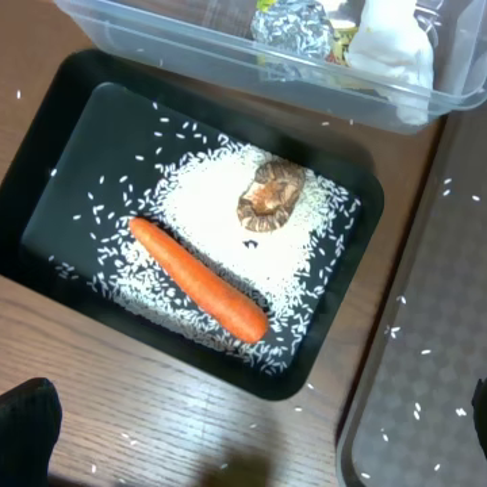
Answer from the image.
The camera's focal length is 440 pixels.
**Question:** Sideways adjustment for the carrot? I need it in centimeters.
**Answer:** left: 3.8 centimetres

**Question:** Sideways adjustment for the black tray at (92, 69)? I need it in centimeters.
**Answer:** left: 14.6 centimetres

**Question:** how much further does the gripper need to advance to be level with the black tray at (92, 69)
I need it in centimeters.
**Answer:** 31.9 centimetres

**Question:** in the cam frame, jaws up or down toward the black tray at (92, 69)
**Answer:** up

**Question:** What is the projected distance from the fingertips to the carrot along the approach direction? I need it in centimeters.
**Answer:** 21.4 centimetres

